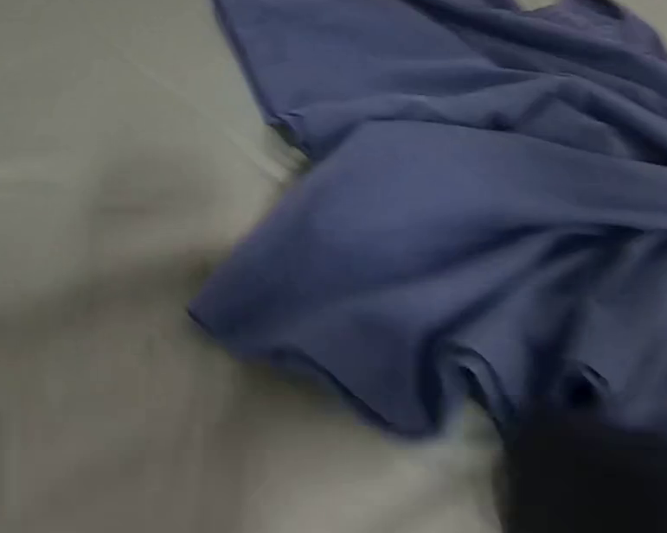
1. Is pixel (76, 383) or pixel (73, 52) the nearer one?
Pixel (76, 383).
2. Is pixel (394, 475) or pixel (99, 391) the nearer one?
Pixel (99, 391).
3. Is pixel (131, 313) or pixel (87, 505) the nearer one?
Pixel (87, 505).
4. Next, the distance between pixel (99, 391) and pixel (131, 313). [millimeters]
~27 mm.
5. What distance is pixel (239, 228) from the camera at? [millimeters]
~166 mm.
